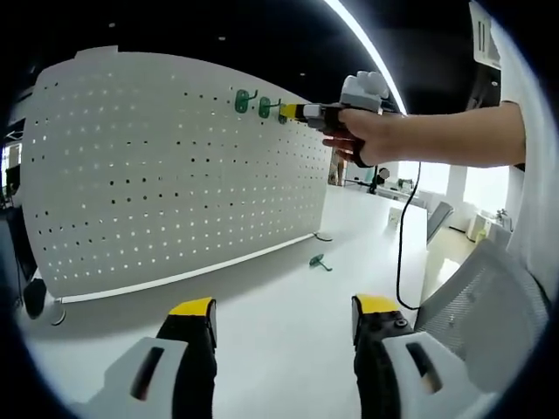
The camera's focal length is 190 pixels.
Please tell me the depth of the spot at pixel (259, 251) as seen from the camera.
approx. 41.7 centimeters
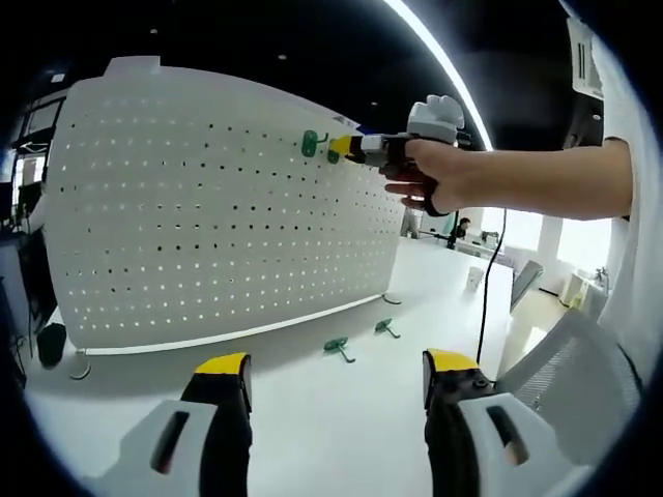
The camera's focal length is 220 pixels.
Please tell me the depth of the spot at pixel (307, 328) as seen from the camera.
approx. 38.3 centimeters
